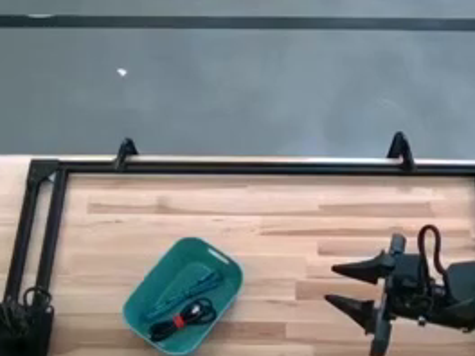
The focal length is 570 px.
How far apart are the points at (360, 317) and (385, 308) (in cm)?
4.1
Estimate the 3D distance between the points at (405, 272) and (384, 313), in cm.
8.1
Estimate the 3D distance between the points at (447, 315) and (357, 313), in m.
0.122
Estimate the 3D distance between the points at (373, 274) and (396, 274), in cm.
9.4
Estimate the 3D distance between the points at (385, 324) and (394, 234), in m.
0.149
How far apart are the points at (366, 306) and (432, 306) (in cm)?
9.0
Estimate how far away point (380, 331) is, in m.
0.754
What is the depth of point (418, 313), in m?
0.790
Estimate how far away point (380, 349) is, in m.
0.762
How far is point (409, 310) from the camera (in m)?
0.791
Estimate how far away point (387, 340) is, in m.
0.750
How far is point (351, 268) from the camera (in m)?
0.836
